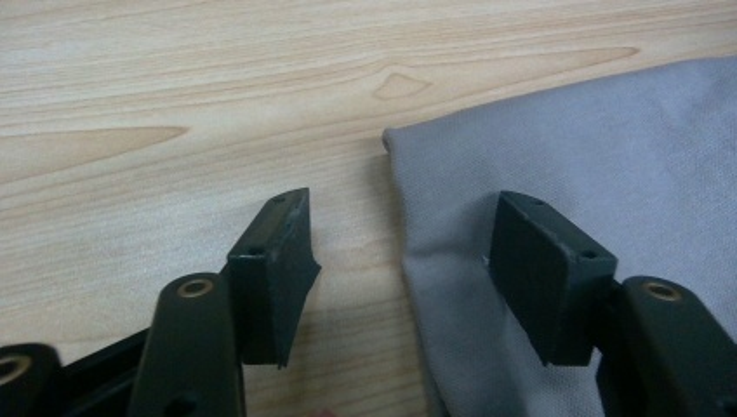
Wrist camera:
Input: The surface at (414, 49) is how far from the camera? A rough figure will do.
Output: 15 centimetres
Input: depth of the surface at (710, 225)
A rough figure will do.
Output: 11 centimetres
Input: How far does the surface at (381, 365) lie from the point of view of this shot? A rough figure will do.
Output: 10 centimetres
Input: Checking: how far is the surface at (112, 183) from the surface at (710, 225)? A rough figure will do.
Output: 18 centimetres
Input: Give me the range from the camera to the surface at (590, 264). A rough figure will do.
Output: 7 centimetres
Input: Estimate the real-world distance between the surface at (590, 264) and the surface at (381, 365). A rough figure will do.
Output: 6 centimetres
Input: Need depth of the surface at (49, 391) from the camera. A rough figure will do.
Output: 5 centimetres
